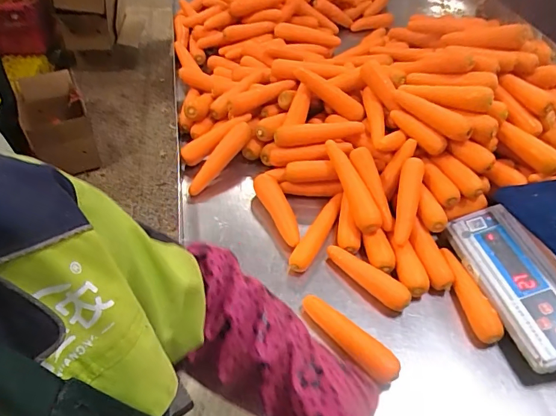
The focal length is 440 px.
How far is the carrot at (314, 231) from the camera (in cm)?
78.9
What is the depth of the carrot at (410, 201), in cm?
78.1
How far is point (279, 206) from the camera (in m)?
0.805
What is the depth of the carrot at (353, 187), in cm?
81.0
